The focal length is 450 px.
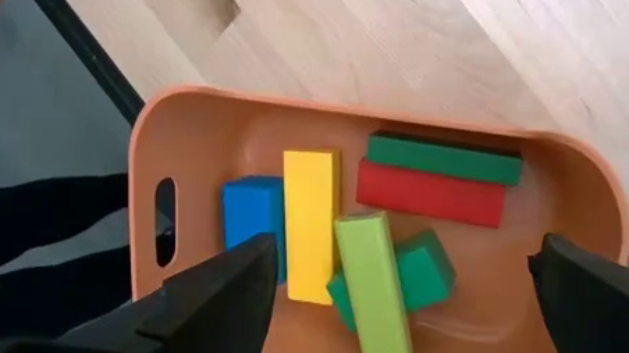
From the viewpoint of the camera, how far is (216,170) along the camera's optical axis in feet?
0.861

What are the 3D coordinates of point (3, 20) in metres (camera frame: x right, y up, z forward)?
(-0.957, 0.487, 1.505)

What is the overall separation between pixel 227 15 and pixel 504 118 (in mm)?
168

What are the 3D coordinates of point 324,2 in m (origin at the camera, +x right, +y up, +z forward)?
(0.006, 0.095, 0.244)

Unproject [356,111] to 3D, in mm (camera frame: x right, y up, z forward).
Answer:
(19, 28, 196)

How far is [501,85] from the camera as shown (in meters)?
0.218

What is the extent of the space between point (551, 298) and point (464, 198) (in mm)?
129

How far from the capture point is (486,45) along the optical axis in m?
0.217

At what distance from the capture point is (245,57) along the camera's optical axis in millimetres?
270

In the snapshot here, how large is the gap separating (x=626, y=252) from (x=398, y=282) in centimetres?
10.8

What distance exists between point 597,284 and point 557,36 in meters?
0.169

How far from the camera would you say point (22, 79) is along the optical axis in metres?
1.523

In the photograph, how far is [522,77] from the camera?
21.4 cm

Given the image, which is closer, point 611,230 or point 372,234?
point 611,230

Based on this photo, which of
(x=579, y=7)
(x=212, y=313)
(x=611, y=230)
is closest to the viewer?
(x=212, y=313)

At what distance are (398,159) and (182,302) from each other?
16.4 centimetres

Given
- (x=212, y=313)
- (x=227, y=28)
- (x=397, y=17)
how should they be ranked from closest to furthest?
1. (x=212, y=313)
2. (x=397, y=17)
3. (x=227, y=28)

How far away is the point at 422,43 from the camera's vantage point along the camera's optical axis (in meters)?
0.229

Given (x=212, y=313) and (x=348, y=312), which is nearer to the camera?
(x=212, y=313)

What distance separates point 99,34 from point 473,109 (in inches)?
9.56

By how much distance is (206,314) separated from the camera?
69 mm

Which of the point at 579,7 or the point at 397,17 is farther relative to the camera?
the point at 397,17

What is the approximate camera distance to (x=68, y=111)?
1472 millimetres
